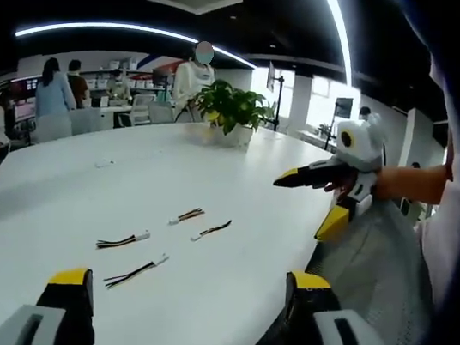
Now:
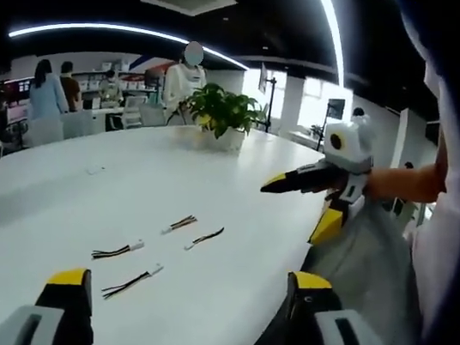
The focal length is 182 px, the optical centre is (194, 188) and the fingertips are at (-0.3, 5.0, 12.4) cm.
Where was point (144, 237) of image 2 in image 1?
[150, 228]
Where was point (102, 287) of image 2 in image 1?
[105, 277]
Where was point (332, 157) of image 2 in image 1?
[343, 155]
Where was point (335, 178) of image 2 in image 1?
[345, 176]
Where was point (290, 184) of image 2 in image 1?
[301, 179]
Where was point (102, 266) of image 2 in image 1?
[106, 256]
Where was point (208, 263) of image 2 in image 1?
[215, 255]
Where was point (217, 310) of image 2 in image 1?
[223, 303]
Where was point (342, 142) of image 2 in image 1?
[353, 140]
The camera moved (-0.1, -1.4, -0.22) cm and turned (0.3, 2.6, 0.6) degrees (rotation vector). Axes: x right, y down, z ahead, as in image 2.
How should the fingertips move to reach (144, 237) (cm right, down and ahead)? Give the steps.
In image 1: (150, 228)
Lens distortion: small
Without the rotation = (150, 228) rotated by (-0.3, -2.6, -0.6) degrees = (142, 230)
Shift in y = 230 - 237 = -7 px, too small to triangulate
Depth: about 30.9 cm
Right of the camera: about -9.0 cm
Down from the camera: about 8.8 cm
Offset = (right, down, depth) - fingertips = (-9.0, 8.8, 30.9) - (-0.3, 5.0, 12.4) = (-8.7, 3.8, 18.5) cm
Would closing now pinch that exact spot? no
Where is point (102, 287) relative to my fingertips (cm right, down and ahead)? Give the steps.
In image 1: (105, 277)
Lens distortion: too large to triangulate
Depth: about 20.3 cm
Right of the camera: about -12.9 cm
Down from the camera: about 14.0 cm
Offset = (right, down, depth) - fingertips = (-12.9, 14.0, 20.3) - (-0.3, 5.0, 12.4) = (-12.6, 9.0, 7.9) cm
Would closing now pinch that exact spot? no
